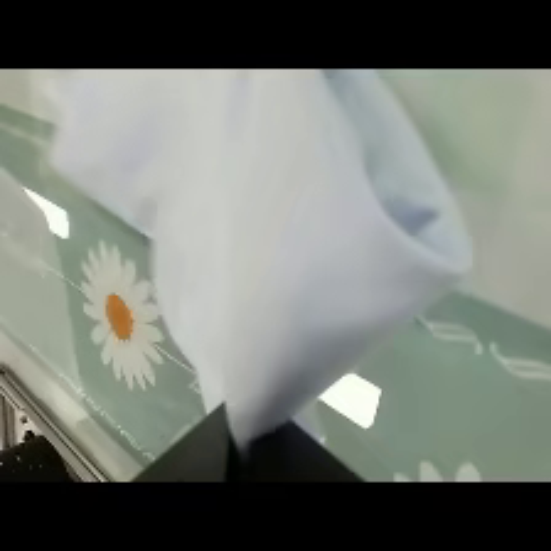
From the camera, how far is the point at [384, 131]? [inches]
Close to 9.9 inches.

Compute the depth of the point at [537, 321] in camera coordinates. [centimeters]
The depth is 22.8 centimeters.

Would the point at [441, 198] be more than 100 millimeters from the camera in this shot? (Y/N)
Y

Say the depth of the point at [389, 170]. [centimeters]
The point at [389, 170] sits about 25.5 centimeters away.

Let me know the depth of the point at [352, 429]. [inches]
Its depth is about 12.6 inches.

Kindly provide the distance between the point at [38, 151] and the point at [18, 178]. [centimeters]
They're about 6.3 centimeters apart.

